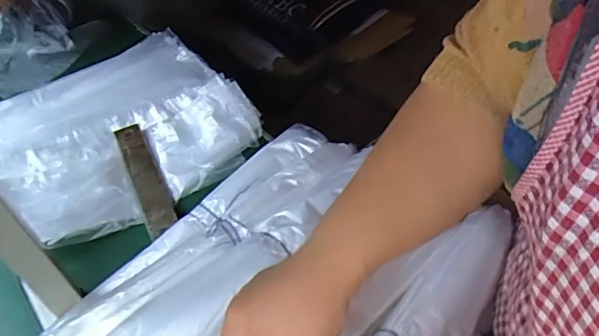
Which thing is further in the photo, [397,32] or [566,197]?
[397,32]

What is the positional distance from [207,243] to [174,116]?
11.13 inches

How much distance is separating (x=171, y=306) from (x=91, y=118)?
16.80 inches

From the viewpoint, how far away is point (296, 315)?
30.5 centimetres

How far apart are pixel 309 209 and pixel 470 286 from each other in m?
0.18

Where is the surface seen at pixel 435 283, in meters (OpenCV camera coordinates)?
(0.130, 0.110, 0.474)

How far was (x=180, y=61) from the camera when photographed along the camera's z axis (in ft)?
2.85

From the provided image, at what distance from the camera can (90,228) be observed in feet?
2.05

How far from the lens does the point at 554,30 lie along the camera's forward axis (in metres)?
0.23

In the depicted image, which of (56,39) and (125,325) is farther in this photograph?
(56,39)

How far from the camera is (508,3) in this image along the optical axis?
0.915ft

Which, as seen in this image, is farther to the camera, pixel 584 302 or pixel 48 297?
pixel 48 297

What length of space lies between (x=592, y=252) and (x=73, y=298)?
0.50m

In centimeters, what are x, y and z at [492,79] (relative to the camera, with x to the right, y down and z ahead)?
(12.7, -5.8, 32.1)

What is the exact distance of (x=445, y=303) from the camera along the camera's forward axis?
46.0 centimetres

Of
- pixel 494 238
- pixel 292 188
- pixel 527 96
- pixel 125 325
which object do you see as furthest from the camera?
pixel 292 188

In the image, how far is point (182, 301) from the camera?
1.531 ft

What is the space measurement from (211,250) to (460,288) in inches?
9.75

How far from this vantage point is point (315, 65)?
50.49 inches

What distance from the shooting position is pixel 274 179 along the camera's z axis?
582 millimetres

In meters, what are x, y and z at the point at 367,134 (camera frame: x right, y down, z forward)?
(0.198, -0.097, 1.416)

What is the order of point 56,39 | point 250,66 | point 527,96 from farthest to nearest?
point 250,66 > point 56,39 > point 527,96

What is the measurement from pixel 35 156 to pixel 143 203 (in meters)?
0.19
